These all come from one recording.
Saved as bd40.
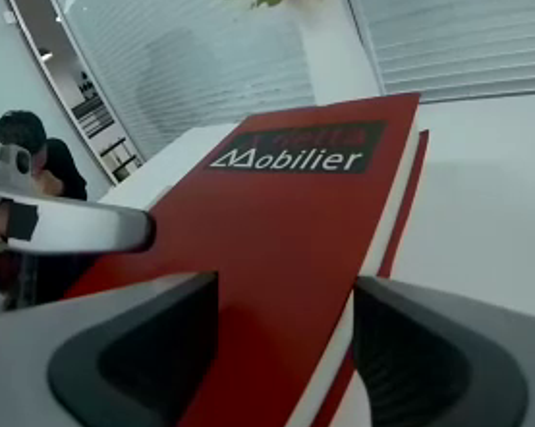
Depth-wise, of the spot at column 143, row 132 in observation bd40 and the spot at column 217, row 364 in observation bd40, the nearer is the spot at column 217, row 364 in observation bd40.
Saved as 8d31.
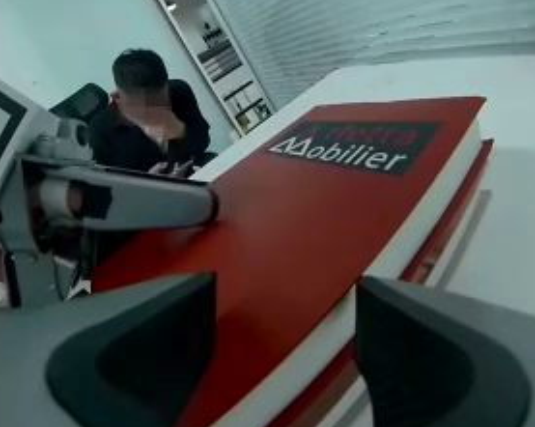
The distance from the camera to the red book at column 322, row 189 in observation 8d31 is 0.158m.
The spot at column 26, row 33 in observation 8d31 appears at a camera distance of 1.310m.
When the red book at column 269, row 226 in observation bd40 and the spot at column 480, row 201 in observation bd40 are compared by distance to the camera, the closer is the red book at column 269, row 226 in observation bd40.
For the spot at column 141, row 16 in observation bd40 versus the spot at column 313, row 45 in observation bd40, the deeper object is the spot at column 141, row 16 in observation bd40.
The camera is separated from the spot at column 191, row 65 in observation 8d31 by 1.810m.
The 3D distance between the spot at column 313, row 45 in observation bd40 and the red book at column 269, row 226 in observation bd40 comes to 0.280m.
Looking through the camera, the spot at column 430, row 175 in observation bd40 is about 0.315m away.
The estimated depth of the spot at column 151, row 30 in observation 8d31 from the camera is 1.623m.
